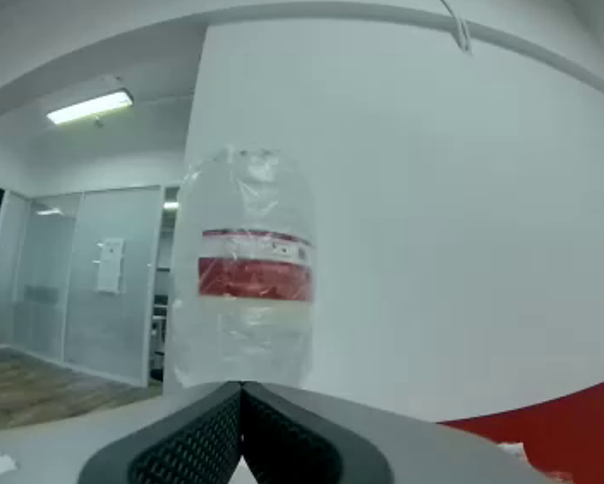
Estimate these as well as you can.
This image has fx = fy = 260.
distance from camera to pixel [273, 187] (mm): 402
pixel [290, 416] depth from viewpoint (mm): 76
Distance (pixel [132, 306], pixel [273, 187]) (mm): 2667
